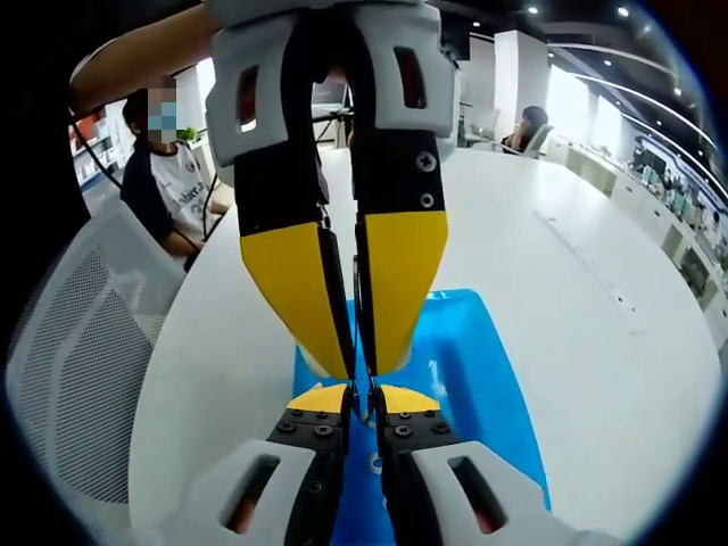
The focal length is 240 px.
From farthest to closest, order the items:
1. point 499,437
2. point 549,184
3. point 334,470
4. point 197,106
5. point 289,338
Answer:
point 197,106
point 549,184
point 289,338
point 499,437
point 334,470

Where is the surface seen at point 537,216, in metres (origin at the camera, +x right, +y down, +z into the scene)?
(0.308, -0.111, 0.345)

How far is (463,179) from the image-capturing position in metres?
0.46

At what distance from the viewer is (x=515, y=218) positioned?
335 mm

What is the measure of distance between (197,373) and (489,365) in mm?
234

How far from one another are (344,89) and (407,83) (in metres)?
0.85

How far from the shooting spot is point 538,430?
120 millimetres

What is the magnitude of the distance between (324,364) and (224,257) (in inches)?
11.48

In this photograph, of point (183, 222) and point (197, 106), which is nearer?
point (183, 222)

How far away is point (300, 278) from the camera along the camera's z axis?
0.186 ft

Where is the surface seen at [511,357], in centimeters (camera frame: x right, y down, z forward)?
(12.3, 6.8, 17.1)

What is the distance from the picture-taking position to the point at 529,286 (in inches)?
8.97

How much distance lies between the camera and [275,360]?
0.18 meters

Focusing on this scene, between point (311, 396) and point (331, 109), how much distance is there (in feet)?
2.93

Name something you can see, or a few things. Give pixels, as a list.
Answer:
- tweezers [355,297]

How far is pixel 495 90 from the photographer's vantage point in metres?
2.60

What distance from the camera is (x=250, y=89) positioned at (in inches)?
1.98

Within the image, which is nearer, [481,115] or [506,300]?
[506,300]
